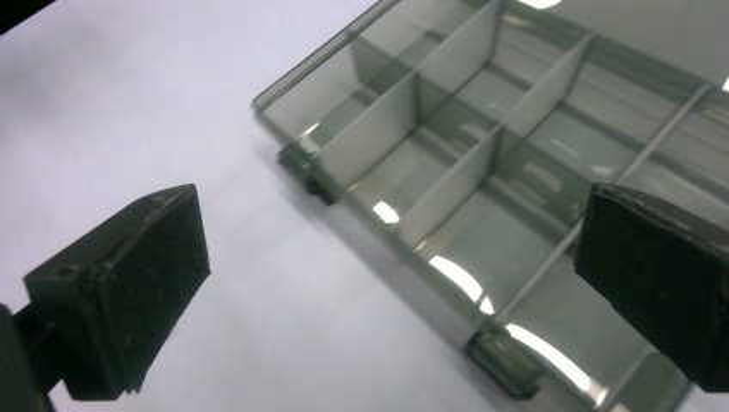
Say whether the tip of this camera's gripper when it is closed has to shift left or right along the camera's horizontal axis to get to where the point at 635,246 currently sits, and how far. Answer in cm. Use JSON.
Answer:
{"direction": "right", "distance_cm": 4.4}

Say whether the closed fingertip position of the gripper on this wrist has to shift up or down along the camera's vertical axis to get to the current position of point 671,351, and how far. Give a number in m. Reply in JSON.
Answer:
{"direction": "down", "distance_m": 0.019}

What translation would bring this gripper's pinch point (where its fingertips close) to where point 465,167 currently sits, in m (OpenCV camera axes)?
(0.033, -0.022, 0.041)

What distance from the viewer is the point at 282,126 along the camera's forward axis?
202 millimetres

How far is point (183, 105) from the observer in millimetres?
249

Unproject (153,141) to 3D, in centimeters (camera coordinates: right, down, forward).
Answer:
(-13.5, -4.1, 23.9)

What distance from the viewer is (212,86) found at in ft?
0.827

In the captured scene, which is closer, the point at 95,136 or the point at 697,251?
the point at 697,251

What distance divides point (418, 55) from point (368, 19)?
4.5 cm

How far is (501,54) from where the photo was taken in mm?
217

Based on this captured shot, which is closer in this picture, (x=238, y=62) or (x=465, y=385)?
(x=465, y=385)

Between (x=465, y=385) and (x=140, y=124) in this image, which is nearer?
(x=465, y=385)

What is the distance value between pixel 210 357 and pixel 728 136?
26.4cm

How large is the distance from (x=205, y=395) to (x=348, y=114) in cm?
16.1

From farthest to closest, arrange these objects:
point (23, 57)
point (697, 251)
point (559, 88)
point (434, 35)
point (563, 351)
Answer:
point (23, 57)
point (434, 35)
point (559, 88)
point (563, 351)
point (697, 251)

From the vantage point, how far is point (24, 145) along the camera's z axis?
0.857 ft

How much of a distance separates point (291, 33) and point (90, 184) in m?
0.165

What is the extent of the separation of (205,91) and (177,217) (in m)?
0.203

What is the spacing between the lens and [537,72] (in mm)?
207

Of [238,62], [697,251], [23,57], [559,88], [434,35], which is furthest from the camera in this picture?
[23,57]

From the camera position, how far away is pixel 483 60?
0.701ft

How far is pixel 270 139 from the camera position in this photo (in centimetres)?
22.3

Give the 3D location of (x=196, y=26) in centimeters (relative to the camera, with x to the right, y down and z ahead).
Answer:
(-12.9, -13.8, 28.6)

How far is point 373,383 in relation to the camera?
15.7cm

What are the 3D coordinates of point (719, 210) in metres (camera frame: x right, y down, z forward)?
(0.156, 0.002, 0.163)

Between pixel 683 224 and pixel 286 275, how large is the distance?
0.511ft

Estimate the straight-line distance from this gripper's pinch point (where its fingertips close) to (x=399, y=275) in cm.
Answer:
6.9
